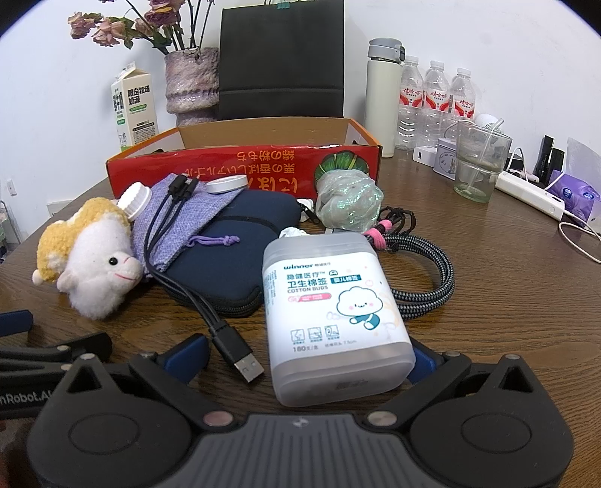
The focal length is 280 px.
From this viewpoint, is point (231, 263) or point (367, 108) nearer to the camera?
point (231, 263)

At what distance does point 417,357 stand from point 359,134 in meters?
0.326

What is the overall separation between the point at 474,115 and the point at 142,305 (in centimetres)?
69.8

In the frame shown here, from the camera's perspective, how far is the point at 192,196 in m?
0.226

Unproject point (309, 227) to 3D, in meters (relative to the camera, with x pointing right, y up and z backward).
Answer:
(0.007, 0.040, -0.261)

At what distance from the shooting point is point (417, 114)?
1.620 feet

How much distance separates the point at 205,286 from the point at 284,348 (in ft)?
0.245

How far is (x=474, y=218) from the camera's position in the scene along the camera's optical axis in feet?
0.968

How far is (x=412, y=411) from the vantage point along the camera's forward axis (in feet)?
0.190

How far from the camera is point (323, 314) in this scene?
4.61 inches

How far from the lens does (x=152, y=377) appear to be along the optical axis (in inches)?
2.69

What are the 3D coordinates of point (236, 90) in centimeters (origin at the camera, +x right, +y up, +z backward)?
(-13.1, 35.8, -46.3)

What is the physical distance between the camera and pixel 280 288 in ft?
0.423

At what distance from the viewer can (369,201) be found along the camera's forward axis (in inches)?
9.03

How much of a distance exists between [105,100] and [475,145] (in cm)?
93.1

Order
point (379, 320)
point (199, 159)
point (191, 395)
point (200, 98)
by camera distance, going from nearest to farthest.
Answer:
point (191, 395), point (379, 320), point (199, 159), point (200, 98)

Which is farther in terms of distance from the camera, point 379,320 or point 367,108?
point 367,108

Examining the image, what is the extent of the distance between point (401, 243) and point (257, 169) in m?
0.159

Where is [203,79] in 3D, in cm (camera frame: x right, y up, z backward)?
(-20.4, 39.5, -45.1)

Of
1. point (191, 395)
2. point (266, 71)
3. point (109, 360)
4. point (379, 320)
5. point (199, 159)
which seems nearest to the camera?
point (191, 395)

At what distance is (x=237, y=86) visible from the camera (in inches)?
17.95

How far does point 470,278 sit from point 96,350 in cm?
27.5

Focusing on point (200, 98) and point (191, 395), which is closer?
point (191, 395)
